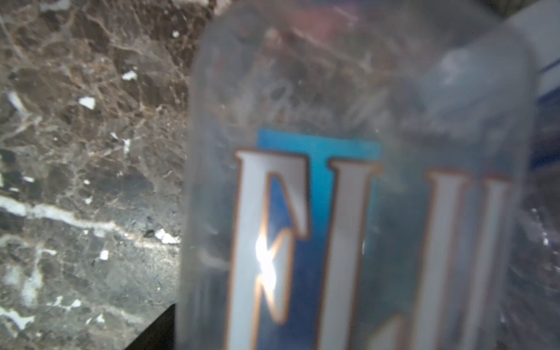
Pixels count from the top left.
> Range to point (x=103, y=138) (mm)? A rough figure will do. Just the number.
94
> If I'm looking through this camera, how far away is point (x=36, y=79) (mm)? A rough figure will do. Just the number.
93
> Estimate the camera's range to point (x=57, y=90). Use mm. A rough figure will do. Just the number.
93
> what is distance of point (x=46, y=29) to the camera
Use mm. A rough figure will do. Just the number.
93
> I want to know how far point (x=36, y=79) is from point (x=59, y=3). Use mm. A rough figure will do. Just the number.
30
